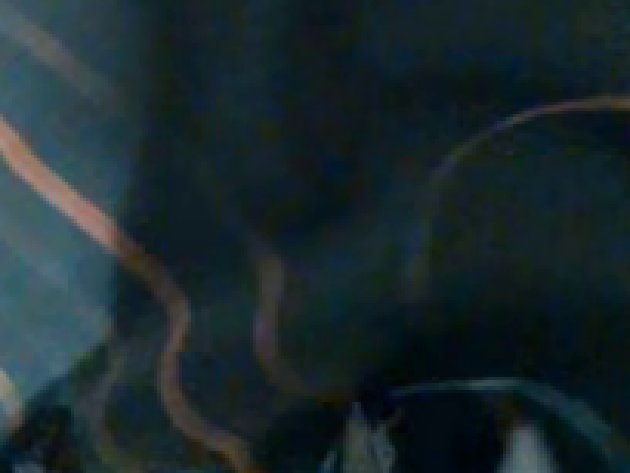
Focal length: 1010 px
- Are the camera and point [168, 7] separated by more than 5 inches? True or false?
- false
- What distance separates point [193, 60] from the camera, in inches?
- 3.8 inches
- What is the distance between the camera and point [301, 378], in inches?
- 4.1 inches
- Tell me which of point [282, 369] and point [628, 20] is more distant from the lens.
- point [282, 369]
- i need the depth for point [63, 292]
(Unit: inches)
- 4.4 inches
